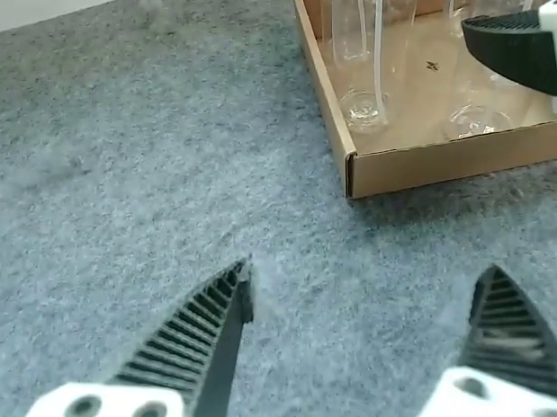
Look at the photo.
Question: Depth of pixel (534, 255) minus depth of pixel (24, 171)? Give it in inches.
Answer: -3.0

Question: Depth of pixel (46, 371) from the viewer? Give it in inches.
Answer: 8.1

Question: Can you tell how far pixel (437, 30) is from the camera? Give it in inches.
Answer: 11.7

